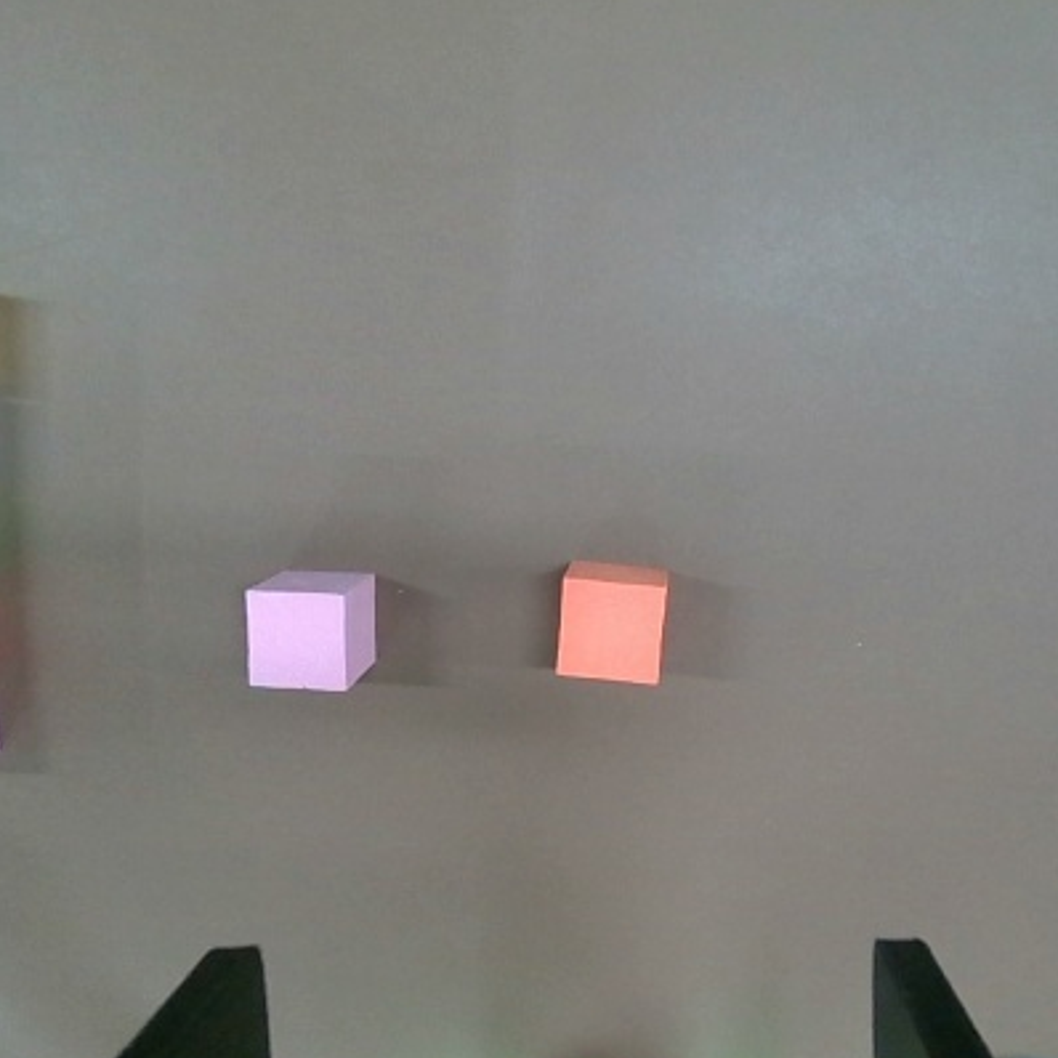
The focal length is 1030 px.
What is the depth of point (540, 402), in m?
0.641
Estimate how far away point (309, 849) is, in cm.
71.1
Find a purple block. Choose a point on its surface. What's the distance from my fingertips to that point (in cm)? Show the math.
Where the fingertips would meet: pixel (571, 960), depth ≈ 16.4 cm
Purple block: pixel (309, 620), depth ≈ 60.8 cm
Forward = object depth − fingertip depth = 60.8 − 16.4 = 44.4 cm
Right of the fingertips ≈ -18.4 cm
Down from the fingertips ≈ -3.9 cm
Distance = √(forward² + right² + down²) = √(44.4² + (-18.4)² + (-3.9)²) = 48.2 cm
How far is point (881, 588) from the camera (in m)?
0.657
